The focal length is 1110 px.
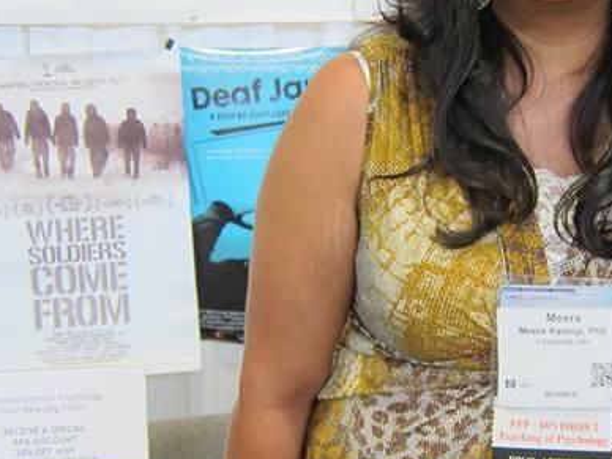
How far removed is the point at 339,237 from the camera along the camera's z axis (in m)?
1.16

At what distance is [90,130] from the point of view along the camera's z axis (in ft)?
7.25

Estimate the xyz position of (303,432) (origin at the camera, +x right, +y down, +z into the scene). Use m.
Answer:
(0.00, 0.23, 1.26)

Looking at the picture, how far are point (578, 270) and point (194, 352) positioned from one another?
1.29 m

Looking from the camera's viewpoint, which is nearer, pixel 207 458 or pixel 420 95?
pixel 420 95

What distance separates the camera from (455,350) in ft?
3.66

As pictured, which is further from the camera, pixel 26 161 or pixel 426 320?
pixel 26 161

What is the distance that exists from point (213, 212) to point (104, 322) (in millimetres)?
301

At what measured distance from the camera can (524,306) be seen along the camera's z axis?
110cm

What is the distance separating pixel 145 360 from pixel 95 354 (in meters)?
0.10

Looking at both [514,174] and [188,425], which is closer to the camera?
[514,174]

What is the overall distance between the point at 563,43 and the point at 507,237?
252 mm

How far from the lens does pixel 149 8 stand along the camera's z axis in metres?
2.18

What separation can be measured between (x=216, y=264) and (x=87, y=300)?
256 mm

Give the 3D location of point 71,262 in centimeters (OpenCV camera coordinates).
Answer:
(-45, 6, 222)

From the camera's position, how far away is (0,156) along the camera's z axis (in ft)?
7.23

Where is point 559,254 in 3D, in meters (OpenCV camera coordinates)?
(0.26, 0.03, 1.11)

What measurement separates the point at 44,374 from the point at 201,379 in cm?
32

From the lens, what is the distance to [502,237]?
112cm

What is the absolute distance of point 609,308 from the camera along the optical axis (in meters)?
1.09

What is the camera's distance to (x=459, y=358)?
112 cm
